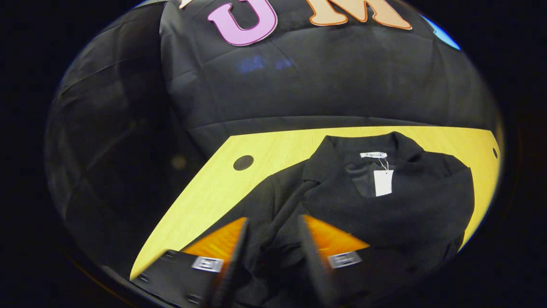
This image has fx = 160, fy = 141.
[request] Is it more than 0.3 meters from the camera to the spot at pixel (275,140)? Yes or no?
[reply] Yes
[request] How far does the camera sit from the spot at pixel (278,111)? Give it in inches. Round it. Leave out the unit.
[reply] 23
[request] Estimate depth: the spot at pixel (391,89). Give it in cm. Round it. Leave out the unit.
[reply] 36
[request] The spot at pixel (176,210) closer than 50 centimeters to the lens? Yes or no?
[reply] Yes
